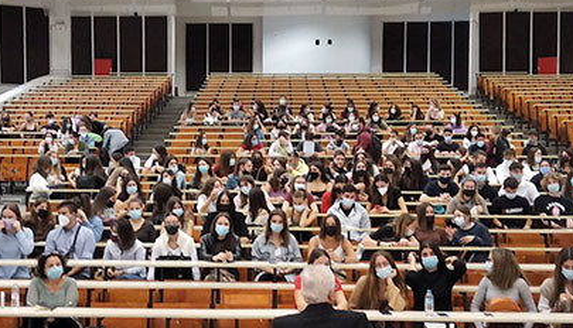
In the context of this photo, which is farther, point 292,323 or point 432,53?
point 432,53

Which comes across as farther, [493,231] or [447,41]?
[447,41]

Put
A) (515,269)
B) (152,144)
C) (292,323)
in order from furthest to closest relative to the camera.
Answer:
(152,144) → (515,269) → (292,323)

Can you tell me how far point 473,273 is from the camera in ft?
26.3

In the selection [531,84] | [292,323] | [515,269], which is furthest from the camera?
[531,84]

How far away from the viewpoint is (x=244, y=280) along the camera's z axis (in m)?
8.05

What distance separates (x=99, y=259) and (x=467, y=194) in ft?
13.3

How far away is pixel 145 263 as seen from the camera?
7272mm

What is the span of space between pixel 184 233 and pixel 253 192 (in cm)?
156

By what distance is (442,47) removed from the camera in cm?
3096

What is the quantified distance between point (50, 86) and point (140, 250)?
1873 cm

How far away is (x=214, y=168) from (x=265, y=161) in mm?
793

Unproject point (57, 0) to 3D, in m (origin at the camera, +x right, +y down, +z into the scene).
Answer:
(-7.18, -5.12, 28.43)

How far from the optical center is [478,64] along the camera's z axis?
96.0ft

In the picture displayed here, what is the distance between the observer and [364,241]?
832 cm

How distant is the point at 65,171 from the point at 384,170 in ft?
18.0

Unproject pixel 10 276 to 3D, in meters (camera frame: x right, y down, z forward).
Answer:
(-2.41, 0.98, 7.86)

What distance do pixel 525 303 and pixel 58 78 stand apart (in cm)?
2290

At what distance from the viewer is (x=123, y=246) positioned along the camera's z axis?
7.87 meters

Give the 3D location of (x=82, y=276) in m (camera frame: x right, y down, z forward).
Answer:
(-1.72, 0.95, 7.63)

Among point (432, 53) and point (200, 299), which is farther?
point (432, 53)

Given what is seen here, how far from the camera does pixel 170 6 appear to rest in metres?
28.8

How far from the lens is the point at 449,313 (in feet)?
20.4
